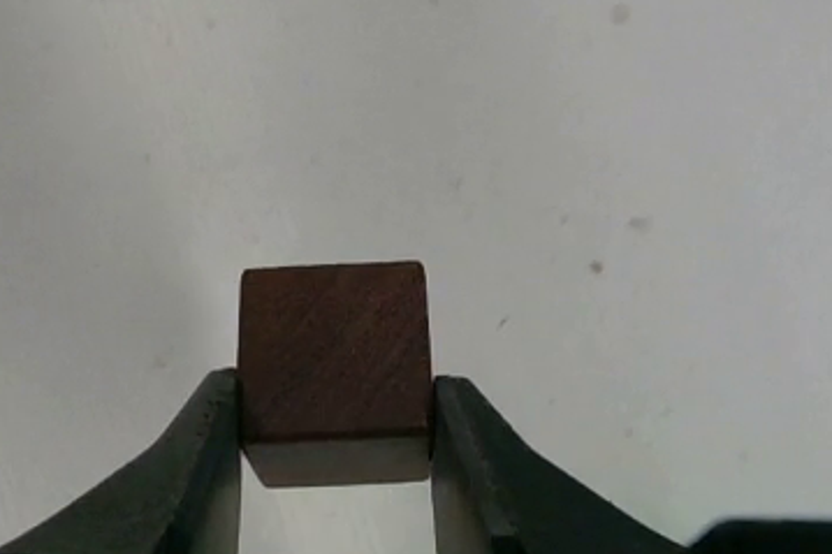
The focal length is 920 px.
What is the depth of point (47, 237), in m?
0.33
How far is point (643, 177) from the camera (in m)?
0.37
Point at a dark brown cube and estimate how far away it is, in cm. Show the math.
Location: (332, 351)
Edges: (329, 264), (339, 484)
Size in the image = √((339 - 329)² + (484 - 264)²) = 220 px
Real size ≈ 3.6 cm
Depth = focal length × real size / size in the image = 920 × 3.6 / 220 = 15.1 cm
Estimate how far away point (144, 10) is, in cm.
33.4
